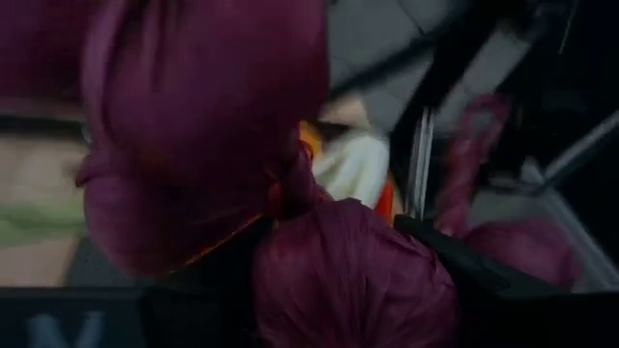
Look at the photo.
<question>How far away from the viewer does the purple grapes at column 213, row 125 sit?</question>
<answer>Approx. 7.6 centimeters</answer>
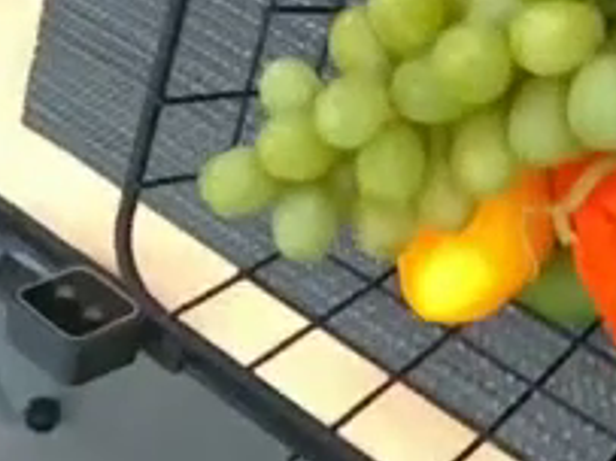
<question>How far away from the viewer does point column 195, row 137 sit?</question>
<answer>Approx. 41.5 centimeters</answer>
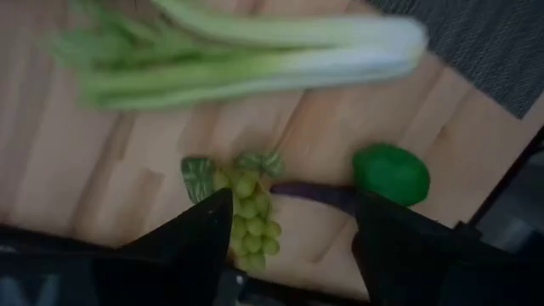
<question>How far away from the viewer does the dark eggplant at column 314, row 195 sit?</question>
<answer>Approx. 31.9 centimeters</answer>
